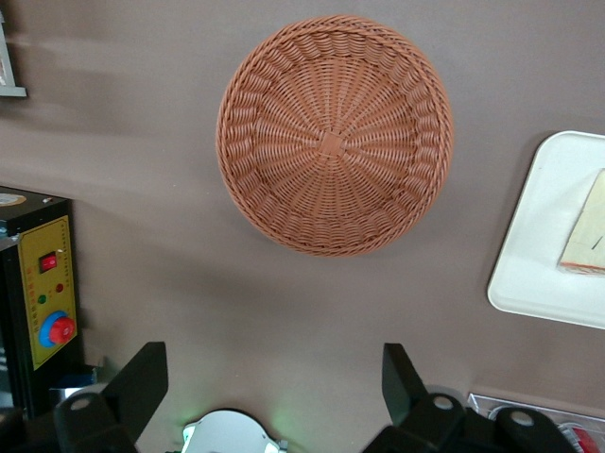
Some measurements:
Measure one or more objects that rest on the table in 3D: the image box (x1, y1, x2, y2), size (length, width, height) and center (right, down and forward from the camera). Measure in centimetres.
round wicker basket: [216, 16, 453, 256]; [28.3, 28.1, 6.0]; [3.9, -10.6, 48.1] cm

